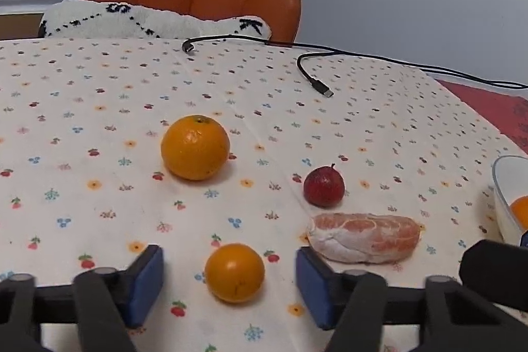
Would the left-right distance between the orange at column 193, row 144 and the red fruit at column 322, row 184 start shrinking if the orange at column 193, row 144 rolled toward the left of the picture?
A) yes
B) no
B

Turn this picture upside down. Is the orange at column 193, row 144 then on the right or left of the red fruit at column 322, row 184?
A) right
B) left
A

